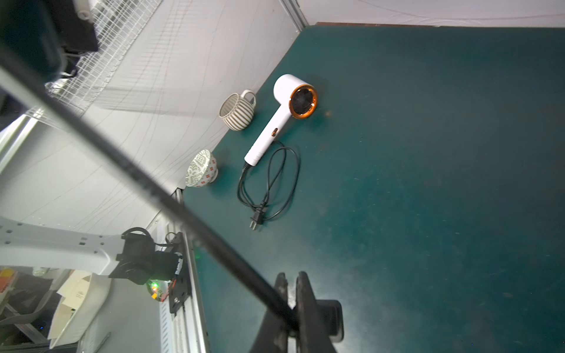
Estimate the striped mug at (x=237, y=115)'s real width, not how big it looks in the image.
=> 11.1cm.
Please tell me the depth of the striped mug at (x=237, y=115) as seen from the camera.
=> 62.1cm.
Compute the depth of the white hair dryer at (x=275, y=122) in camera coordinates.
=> 51.3cm.
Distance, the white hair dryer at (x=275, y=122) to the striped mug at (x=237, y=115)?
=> 17.3cm.
